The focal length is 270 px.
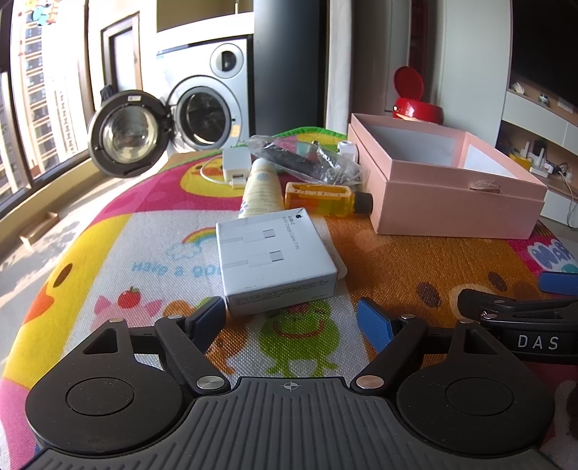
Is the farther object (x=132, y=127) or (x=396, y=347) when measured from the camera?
(x=132, y=127)

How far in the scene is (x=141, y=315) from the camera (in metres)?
0.151

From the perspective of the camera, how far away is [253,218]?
7.67 inches

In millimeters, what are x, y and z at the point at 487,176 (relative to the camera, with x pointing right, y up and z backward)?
(175, 54, -187)

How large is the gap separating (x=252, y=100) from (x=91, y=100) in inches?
55.62

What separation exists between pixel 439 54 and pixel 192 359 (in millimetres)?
1777

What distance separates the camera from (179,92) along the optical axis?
4.090 ft

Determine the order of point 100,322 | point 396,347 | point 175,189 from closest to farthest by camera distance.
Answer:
point 396,347 < point 100,322 < point 175,189

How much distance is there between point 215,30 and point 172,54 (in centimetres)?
27.9

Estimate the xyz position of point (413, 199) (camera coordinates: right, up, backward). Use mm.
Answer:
(102, 32, -204)

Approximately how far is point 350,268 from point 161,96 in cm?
158.7

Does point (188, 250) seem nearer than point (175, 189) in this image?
Yes

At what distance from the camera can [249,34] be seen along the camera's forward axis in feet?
3.261

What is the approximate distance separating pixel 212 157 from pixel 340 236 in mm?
241

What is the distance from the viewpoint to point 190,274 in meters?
0.182

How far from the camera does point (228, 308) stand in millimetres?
151

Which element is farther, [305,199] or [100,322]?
[305,199]

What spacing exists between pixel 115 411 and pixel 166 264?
157 millimetres

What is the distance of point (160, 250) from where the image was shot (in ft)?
0.663

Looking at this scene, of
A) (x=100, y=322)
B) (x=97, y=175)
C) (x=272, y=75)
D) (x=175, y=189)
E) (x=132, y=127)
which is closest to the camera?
(x=100, y=322)

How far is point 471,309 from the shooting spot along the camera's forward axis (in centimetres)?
13.2

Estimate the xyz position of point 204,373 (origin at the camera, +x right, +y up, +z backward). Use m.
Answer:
(-0.023, -0.037, -0.064)

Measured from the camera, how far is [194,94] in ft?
4.119
